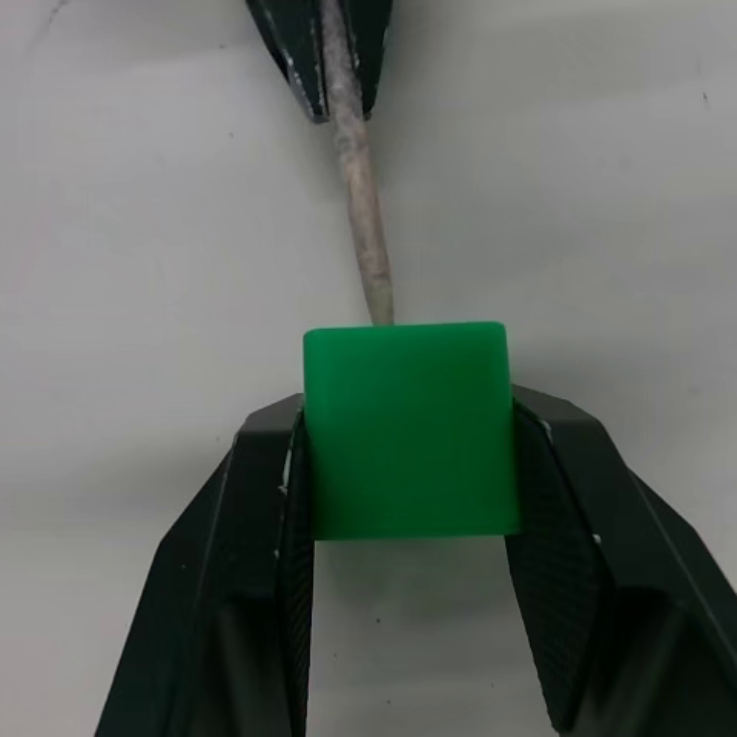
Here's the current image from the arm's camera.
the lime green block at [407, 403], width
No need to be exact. 0.03m
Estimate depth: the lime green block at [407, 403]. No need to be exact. 0.08m
